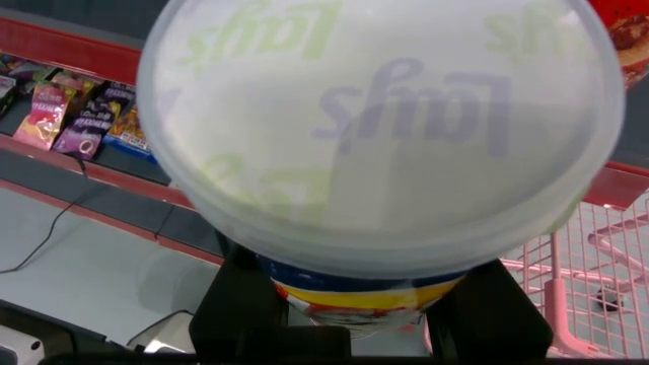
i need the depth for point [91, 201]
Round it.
Looks like 116 centimeters.
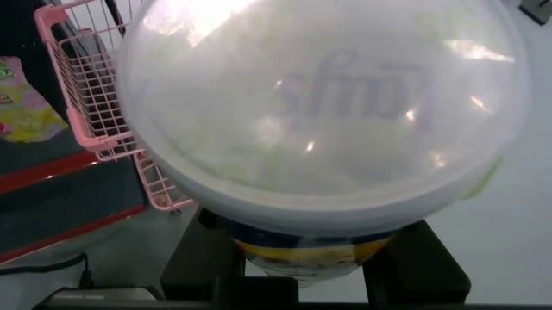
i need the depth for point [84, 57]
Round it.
Looks like 61 centimeters.
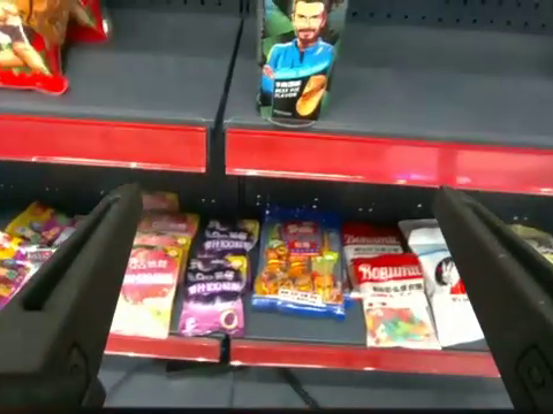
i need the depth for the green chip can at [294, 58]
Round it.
Looks like 30 centimeters.
